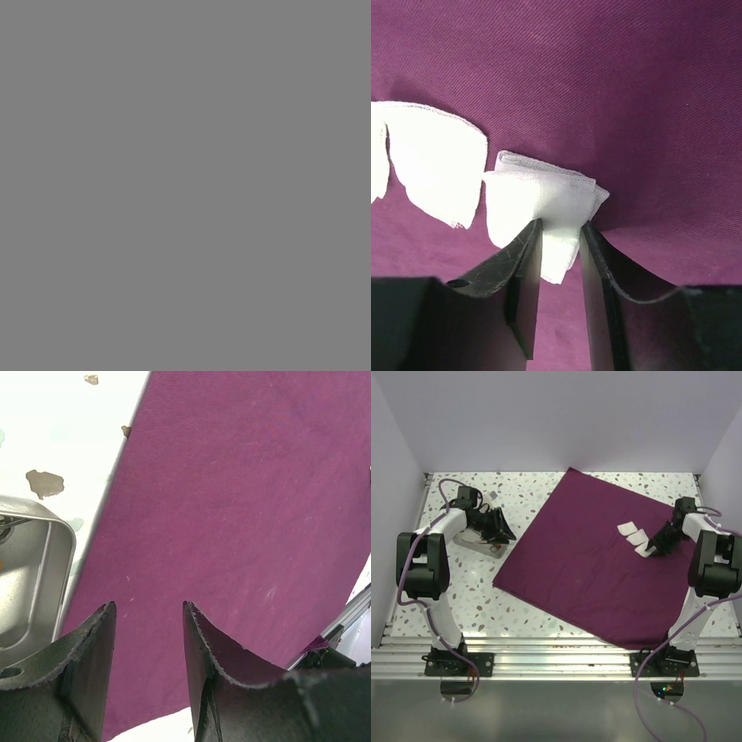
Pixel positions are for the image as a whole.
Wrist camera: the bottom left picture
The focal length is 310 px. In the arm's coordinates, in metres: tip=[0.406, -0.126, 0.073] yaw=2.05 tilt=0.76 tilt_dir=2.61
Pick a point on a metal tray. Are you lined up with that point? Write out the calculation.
Metal tray: at (58, 530)
Going straight down, the gripper lands at: (93, 559)
Error right in the image ~ -0.021 m
Error up in the image ~ 0.025 m
Image right, in the arm's axes = (cos(yaw), sin(yaw)) = (cos(2.05), sin(2.05)) = (-0.461, 0.887)
Image up, in the arm's axes = (-sin(yaw), cos(yaw)) = (-0.887, -0.461)
Move = error right * image right + error up * image up = -0.021 * (-0.461, 0.887) + 0.025 * (-0.887, -0.461) = (-0.012, -0.030) m
Target = tip + move = (0.406, -0.126) + (-0.012, -0.030) = (0.394, -0.156) m
Length of the move = sqrt((-0.012)**2 + (-0.030)**2) = 0.032 m
Lined up (within 0.02 m)? 0.032 >= 0.02, so no
